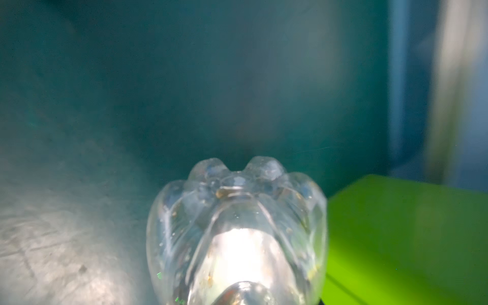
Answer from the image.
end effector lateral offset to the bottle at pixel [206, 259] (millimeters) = left 13
